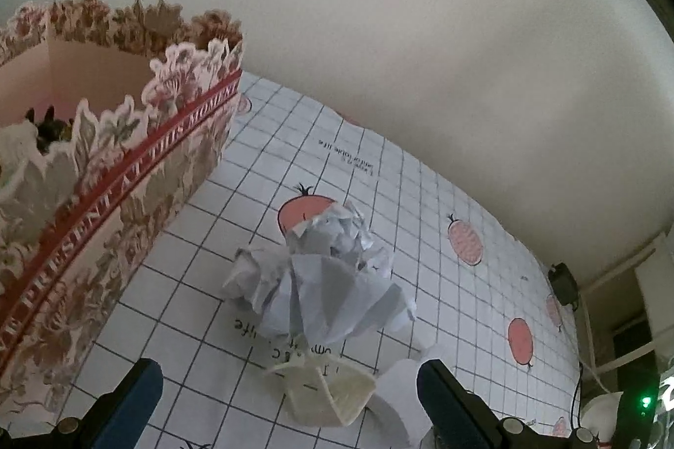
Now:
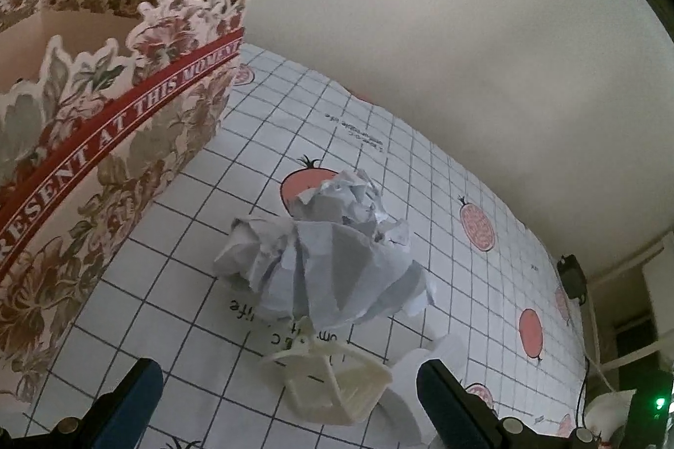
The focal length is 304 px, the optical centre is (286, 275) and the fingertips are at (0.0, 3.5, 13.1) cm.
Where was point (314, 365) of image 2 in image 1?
[308, 375]
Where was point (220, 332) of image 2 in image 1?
[227, 347]
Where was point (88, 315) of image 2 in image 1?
[108, 334]
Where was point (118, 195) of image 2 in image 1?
[135, 229]
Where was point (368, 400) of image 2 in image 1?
[357, 406]
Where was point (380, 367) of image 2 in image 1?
[367, 376]
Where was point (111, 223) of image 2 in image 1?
[129, 253]
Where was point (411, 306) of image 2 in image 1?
[393, 322]
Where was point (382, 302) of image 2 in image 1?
[368, 319]
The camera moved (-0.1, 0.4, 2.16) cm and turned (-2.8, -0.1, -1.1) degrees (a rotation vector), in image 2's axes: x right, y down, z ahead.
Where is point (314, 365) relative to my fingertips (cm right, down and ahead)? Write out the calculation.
In image 1: (308, 375)
Lens distortion: small
With the camera's turn undone = (308, 375) rotated by (2.8, 0.1, 1.1) degrees = (306, 359)
Shift in x = 306 − 314 = -8 px, too small to triangulate
Estimated depth ≈ 14.0 cm
Right of the camera ≈ 1.3 cm
Down from the camera ≈ 4.3 cm
Offset = (right, down, depth) − fingertips = (1.3, 4.3, 14.0) − (0.0, 3.5, 13.1) = (1.3, 0.8, 0.9) cm
Between the fingers? maybe
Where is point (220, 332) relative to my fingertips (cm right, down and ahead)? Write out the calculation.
In image 1: (227, 347)
Lens distortion: small
With the camera's turn undone = (227, 347) rotated by (2.8, 0.1, 1.1) degrees = (227, 330)
Shift in x = 227 − 220 = 7 px, too small to triangulate
Estimated depth ≈ 15.6 cm
Right of the camera = (x − centre x) × depth ÷ focal length = (220 − 286) × 15.6 ÷ 304 = -3.4 cm
Down from the camera = (y − centre y) × depth ÷ focal length = (332 − 275) × 15.6 ÷ 304 = 2.9 cm
Offset = (right, down, depth) − fingertips = (-3.4, 2.9, 15.6) − (0.0, 3.5, 13.1) = (-3.4, -0.6, 2.5) cm
Between the fingers? no
